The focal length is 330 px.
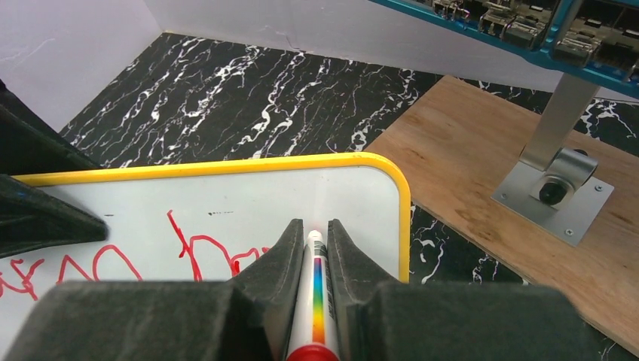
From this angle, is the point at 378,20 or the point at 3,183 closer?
the point at 3,183

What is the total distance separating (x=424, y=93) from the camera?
0.530 m

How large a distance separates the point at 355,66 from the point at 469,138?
251mm

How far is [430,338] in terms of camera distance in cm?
3.1

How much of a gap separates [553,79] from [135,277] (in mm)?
577

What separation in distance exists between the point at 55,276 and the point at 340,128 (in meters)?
0.397

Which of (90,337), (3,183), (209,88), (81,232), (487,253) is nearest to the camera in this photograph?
(90,337)

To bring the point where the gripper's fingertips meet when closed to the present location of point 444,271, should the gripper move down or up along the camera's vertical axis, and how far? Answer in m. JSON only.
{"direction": "down", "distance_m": 0.082}

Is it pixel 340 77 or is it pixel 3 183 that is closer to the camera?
pixel 3 183

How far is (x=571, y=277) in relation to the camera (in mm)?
338

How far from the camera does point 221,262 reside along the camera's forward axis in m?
0.198

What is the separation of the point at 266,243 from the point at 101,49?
739mm

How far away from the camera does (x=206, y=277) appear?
0.203m

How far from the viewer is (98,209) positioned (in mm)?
192

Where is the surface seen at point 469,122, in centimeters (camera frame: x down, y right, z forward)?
(-9.0, 21.6, 46.9)

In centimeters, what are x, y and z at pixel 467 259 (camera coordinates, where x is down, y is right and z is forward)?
(8.7, 17.1, 37.6)

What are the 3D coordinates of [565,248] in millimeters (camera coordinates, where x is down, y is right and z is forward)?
(71, 269, 354)

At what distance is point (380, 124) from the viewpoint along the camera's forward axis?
50.9 cm

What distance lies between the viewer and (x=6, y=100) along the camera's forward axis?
17.6 cm

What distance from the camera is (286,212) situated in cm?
18.0

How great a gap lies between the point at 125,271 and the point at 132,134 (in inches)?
18.18

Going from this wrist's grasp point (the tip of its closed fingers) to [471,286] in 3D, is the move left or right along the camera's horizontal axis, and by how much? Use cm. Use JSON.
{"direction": "right", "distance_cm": 1.8}

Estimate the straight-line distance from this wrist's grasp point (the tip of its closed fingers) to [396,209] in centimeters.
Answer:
4.9

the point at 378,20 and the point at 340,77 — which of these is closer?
the point at 378,20

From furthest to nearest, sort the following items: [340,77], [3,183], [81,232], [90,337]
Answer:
[340,77]
[81,232]
[3,183]
[90,337]

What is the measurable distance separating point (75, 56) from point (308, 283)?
79.3 centimetres

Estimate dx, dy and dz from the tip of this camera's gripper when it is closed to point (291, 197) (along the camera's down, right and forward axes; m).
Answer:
(-0.012, -0.014, 0.028)
